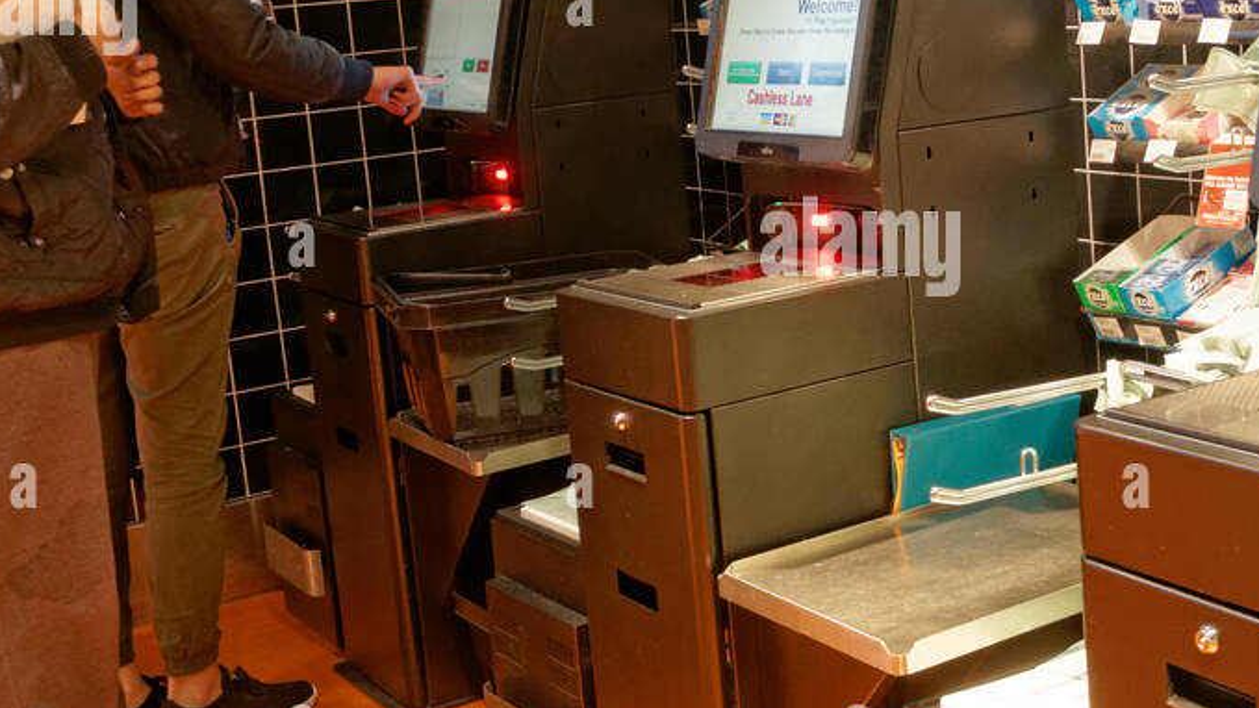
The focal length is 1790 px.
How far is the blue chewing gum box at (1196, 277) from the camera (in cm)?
282.4
